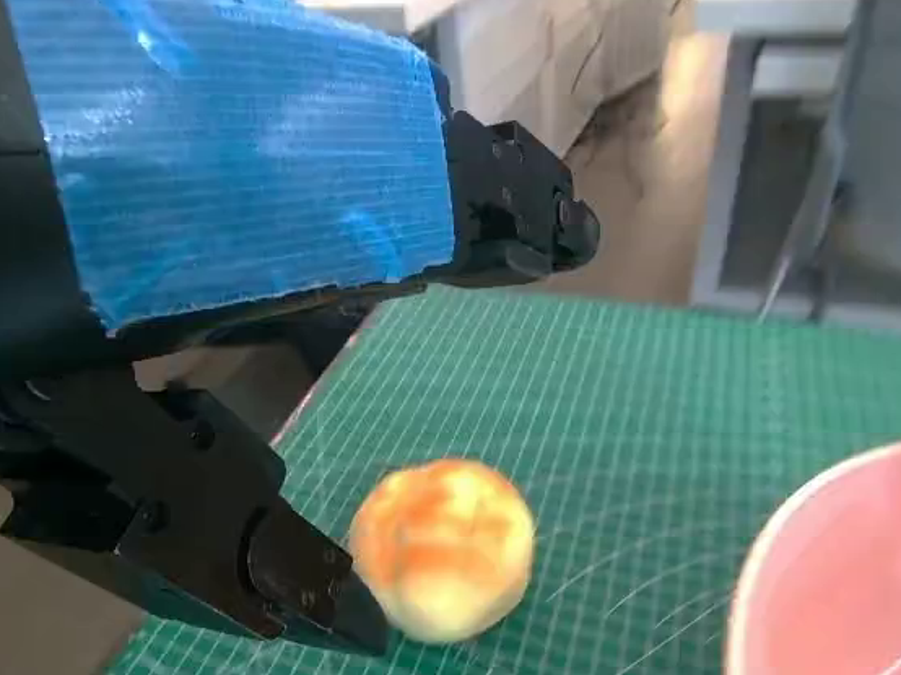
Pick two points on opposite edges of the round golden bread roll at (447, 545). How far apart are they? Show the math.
Real span ~ 7.5 cm
Edges: (399, 470), (495, 621)
Span in the image = sqrt((495 - 399)**2 + (621 - 470)**2) = 179 px
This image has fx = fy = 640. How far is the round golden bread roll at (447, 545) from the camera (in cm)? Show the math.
Depth = focal length * real span / span in the image = 640 * 7.5 / 179 = 26.8 cm
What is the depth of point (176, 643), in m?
0.27
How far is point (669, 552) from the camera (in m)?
0.29
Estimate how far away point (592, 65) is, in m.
2.34
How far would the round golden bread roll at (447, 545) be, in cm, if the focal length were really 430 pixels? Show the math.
Depth = focal length * real span / span in the image = 430 * 7.5 / 179 = 18.0 cm
